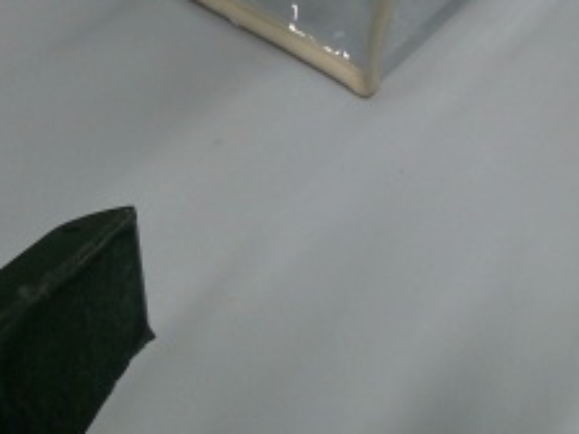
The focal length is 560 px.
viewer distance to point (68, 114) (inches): 10.4
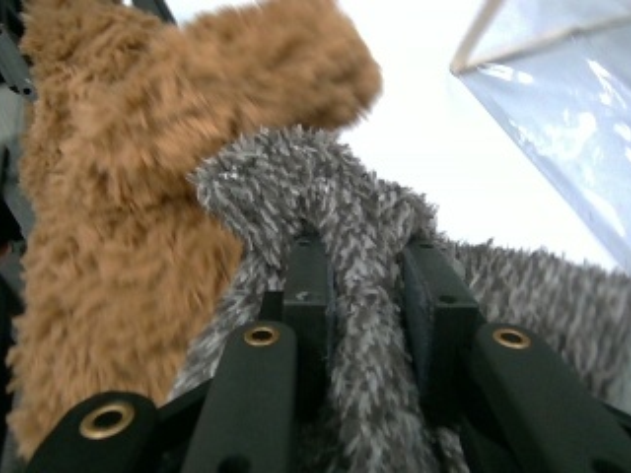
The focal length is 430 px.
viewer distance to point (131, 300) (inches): 5.3
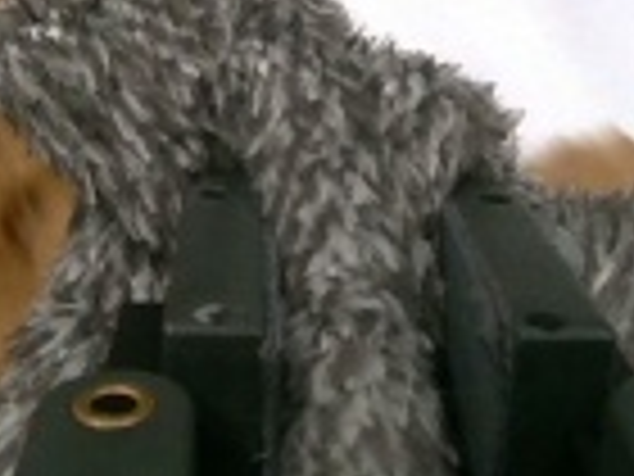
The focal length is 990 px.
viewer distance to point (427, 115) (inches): 4.4
